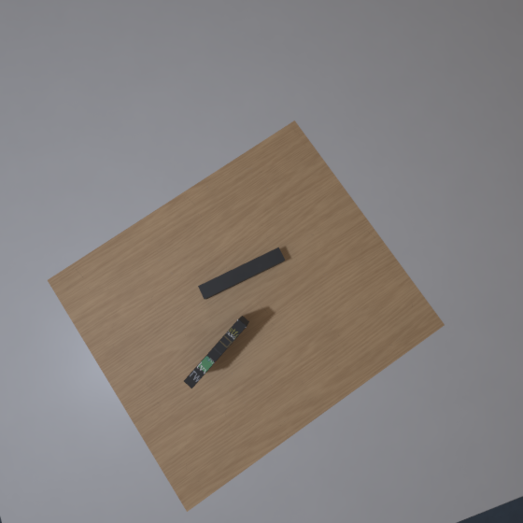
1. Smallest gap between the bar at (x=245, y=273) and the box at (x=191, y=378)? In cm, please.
4.6
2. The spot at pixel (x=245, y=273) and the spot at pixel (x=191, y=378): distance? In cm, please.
16.4
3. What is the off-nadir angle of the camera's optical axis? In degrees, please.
7
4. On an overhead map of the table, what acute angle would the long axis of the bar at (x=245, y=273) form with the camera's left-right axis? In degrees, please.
26
